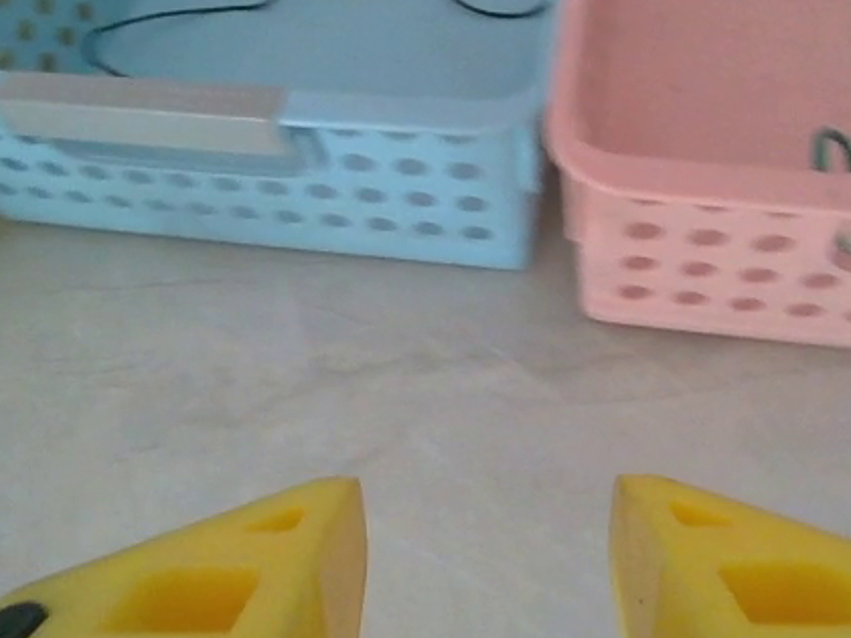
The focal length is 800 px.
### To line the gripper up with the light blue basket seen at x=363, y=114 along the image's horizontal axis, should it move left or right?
left

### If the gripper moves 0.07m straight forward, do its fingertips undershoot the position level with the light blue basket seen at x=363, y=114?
yes

